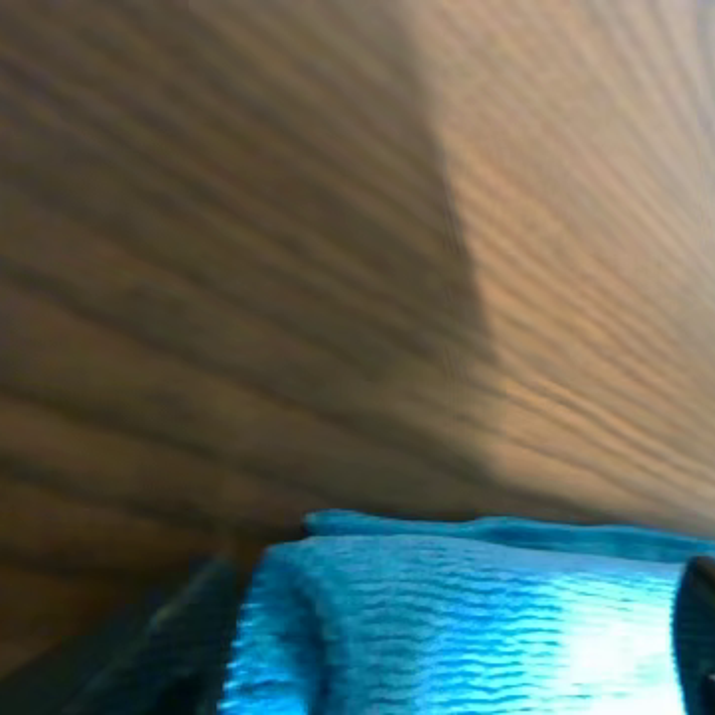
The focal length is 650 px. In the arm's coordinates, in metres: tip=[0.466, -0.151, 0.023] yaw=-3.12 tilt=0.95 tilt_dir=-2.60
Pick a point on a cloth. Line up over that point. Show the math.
Cloth: pixel (400, 622)
Going straight down, the gripper lands at: (426, 582)
Error right in the image ≈ -0.006 m
Error up in the image ≈ -0.004 m
Image right, in the arm's axes = (cos(yaw), sin(yaw)) = (cos(-3.12), sin(-3.12)) = (-1.000, -0.022)
Image up, in the arm's axes = (-sin(yaw), cos(yaw)) = (0.022, -1.000)
Move = error right × image right + error up × image up = -0.006 × (-1.000, -0.022) + (-0.004) × (0.022, -1.000) = (0.006, 0.004) m
Goal = tip + move = (0.466, -0.151) + (0.006, 0.004) = (0.472, -0.147) m
Distance to move = √(0.006² + 0.004²) = 0.007 m
Lined up already (within 0.02 m)? 0.007 < 0.02, so yes
